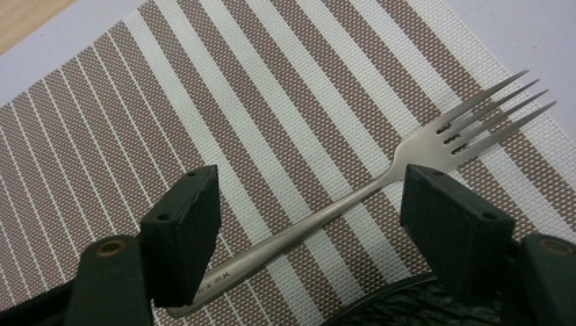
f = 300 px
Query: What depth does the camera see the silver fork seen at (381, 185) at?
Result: 14.5cm
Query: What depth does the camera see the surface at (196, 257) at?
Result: 7.7cm
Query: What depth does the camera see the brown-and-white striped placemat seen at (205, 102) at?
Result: 17.0cm
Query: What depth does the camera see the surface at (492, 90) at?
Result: 14.5cm
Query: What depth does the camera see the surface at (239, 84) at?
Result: 16.8cm
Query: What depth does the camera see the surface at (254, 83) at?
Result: 16.7cm
